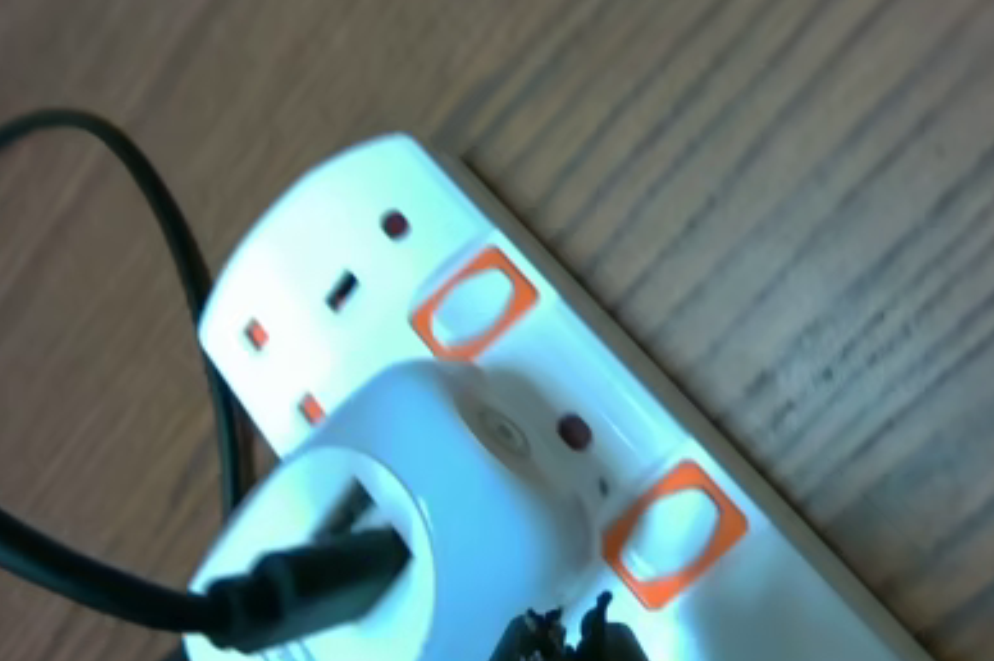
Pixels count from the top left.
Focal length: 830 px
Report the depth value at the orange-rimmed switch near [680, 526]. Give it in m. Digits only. 0.135
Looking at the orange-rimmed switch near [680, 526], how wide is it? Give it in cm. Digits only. 2.2
